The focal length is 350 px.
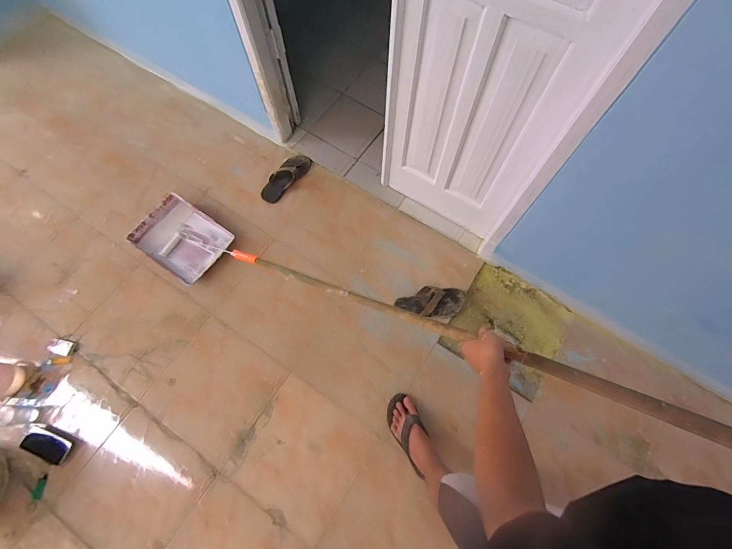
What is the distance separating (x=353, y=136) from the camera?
5.599ft

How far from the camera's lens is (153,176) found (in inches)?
64.04

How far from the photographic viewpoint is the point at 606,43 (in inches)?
28.17

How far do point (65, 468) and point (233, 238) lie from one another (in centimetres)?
101.3

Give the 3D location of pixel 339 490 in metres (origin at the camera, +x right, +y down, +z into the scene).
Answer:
(-0.091, 0.744, 1.202)

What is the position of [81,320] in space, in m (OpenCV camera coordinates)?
(-1.153, 0.188, 1.414)

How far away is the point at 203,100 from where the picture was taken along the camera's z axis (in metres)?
1.764

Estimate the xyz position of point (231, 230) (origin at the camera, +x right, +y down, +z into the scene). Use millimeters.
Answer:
(-589, -194, 1530)

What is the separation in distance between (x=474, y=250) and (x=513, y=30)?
85.1 cm

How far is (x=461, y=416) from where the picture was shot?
1300mm

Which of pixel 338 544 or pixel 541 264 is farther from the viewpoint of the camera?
pixel 541 264

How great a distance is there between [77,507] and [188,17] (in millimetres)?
1829

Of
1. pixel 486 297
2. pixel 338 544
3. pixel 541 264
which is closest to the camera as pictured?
pixel 338 544

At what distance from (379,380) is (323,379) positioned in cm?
21.2

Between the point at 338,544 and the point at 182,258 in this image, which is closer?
the point at 338,544

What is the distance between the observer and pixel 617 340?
1374 millimetres

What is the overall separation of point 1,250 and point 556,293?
235.3 cm

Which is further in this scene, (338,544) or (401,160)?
(401,160)

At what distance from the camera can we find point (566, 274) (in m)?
1.298

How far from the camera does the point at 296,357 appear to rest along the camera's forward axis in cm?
134.7

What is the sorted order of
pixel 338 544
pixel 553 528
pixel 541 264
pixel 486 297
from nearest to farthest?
pixel 553 528 < pixel 338 544 < pixel 541 264 < pixel 486 297

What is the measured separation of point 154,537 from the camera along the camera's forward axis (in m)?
1.167

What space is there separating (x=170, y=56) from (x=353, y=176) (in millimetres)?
971
